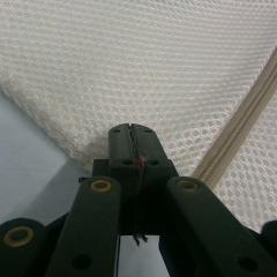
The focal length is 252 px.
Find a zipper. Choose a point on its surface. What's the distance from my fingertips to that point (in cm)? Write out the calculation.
Where the fingertips would meet: at (128, 142), depth ≈ 11.2 cm
Zipper: at (260, 98), depth ≈ 14.2 cm
Forward = object depth − fingertip depth = 14.2 − 11.2 = 3.0 cm
Right of the fingertips ≈ 7.8 cm
Down from the fingertips ≈ -2.5 cm
Straight-line distance = √(forward² + right² + down²) = √(3.0² + 7.8² + (-2.5)²) = 8.7 cm
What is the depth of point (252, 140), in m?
0.132
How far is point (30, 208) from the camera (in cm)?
10.0
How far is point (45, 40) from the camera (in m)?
0.122
